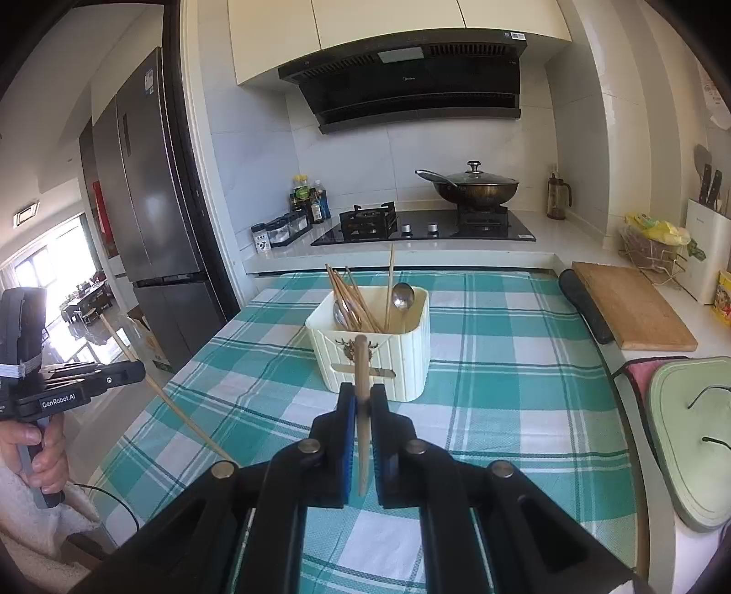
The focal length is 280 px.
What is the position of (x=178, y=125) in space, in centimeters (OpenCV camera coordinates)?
(-62.4, -65.2, 63.8)

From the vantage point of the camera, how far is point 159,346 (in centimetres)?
158.8

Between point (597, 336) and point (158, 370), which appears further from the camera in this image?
point (158, 370)

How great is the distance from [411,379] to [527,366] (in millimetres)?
209

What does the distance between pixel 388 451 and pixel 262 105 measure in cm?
136.6

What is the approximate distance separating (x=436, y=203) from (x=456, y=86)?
0.56m

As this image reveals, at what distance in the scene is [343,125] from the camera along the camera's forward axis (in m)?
1.02

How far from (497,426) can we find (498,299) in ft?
1.12

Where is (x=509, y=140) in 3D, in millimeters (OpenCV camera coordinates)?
(649, -769, 920)

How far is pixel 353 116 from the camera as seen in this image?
98.6cm

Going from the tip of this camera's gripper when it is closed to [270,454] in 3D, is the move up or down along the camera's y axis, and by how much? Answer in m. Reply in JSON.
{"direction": "down", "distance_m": 0.158}

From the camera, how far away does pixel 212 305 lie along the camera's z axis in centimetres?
106.0

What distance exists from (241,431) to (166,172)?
0.99 metres

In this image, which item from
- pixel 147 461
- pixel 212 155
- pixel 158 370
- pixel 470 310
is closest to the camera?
pixel 147 461

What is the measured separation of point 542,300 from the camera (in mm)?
548

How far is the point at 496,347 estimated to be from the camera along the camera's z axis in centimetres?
45.8

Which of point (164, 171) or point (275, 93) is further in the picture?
point (275, 93)

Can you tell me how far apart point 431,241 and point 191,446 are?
793 mm

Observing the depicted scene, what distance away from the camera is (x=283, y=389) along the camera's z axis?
0.46 m

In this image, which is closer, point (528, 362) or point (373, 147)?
point (528, 362)

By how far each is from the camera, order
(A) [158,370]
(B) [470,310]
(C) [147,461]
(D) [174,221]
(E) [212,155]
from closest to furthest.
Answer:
(C) [147,461] → (B) [470,310] → (E) [212,155] → (D) [174,221] → (A) [158,370]

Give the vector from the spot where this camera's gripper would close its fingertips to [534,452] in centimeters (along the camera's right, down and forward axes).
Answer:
(21.9, 13.5, 14.5)

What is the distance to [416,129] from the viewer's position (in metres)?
1.03

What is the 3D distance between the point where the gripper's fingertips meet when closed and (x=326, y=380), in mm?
311

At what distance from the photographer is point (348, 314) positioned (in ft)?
1.49

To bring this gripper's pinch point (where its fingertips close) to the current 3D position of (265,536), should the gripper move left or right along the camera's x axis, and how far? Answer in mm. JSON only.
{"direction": "left", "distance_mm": 21}

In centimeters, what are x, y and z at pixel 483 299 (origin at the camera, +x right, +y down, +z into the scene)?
(27.7, -3.7, 59.4)
